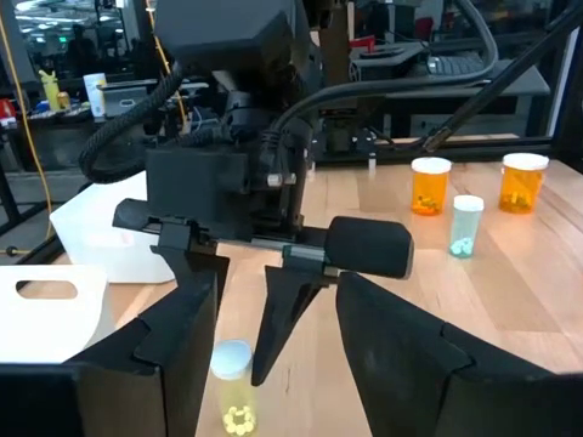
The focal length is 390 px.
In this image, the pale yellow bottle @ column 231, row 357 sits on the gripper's left.
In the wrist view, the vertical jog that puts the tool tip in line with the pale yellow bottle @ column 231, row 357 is four inches down.
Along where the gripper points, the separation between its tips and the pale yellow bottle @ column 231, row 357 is four inches.
